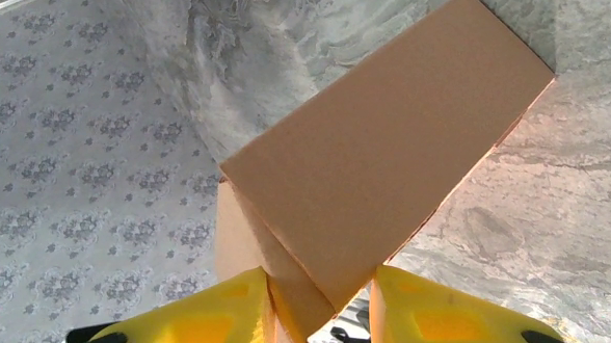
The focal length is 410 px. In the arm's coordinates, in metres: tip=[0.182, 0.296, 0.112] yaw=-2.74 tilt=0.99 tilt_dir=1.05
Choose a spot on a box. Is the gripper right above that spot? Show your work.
Box: at (326, 192)
Going straight down, the gripper lands at: (547, 90)
Offset right in the image ≈ -0.013 m
Offset up in the image ≈ 0.014 m (as if seen from straight overhead; perspective puts the point's pixel below the landing spot)
Image right, in the arm's axes = (cos(yaw), sin(yaw)) = (cos(-2.74), sin(-2.74)) = (-0.920, -0.391)
Image up, in the arm's axes = (-sin(yaw), cos(yaw)) = (0.391, -0.920)
Move = offset right × image right + offset up × image up = -0.013 × (-0.920, -0.391) + 0.014 × (0.391, -0.920) = (0.017, -0.008) m
Goal = tip + move = (0.182, 0.296) + (0.017, -0.008) = (0.199, 0.288) m
Length of the move = √(0.017² + (-0.008)²) = 0.019 m
Lined up (within 0.02 m)? 0.019 < 0.02, so yes
